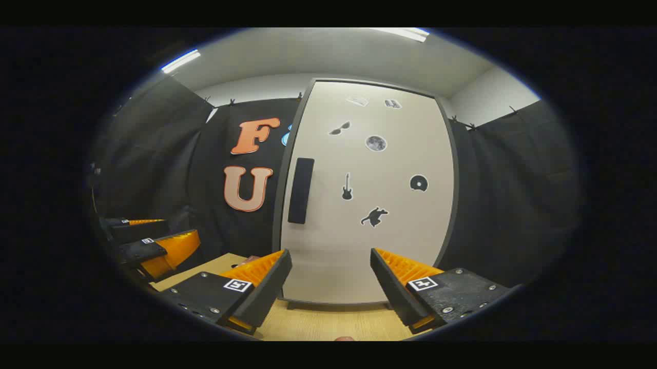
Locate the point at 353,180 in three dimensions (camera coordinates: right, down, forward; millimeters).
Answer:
(48, -20, 327)

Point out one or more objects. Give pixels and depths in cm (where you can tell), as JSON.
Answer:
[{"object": "wooden table", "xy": [328, 323]}, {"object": "pale door", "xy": [369, 205], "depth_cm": 32.1}]

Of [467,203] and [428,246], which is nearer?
[428,246]

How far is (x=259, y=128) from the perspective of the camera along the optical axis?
893 mm

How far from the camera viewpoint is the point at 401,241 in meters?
0.311

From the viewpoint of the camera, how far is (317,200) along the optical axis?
0.323 meters

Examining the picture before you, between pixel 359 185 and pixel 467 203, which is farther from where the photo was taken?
pixel 467 203

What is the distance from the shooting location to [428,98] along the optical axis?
0.340 meters

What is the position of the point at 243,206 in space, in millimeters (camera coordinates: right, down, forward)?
(-514, 122, 862)

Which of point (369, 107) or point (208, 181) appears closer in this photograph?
point (369, 107)

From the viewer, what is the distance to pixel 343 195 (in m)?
0.324

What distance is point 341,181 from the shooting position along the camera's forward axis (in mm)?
327

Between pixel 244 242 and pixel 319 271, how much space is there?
2.496 feet

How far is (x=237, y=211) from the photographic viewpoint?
0.865 m

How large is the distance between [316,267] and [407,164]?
32.7 centimetres

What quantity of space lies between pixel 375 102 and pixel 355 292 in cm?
54.5

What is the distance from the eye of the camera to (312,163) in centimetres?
31.4

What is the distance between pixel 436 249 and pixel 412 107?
16.25 inches
